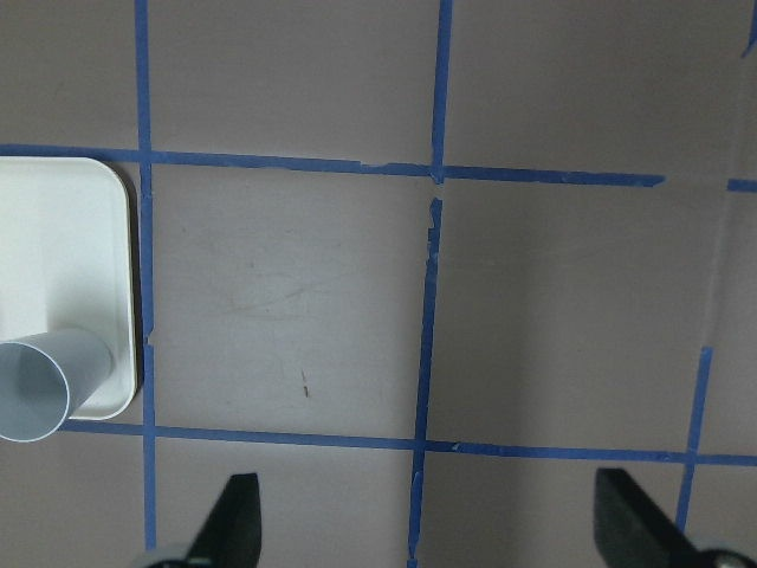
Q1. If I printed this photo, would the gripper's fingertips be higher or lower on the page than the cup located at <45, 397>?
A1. In the photo, the gripper's fingertips appear lower than the cup located at <45, 397>.

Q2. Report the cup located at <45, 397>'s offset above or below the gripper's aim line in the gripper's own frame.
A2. Shift 6.5 cm down.

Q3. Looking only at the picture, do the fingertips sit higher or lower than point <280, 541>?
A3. In the picture, the fingertips appear higher than point <280, 541>.

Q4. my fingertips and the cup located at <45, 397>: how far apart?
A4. Something like 40.6 cm.

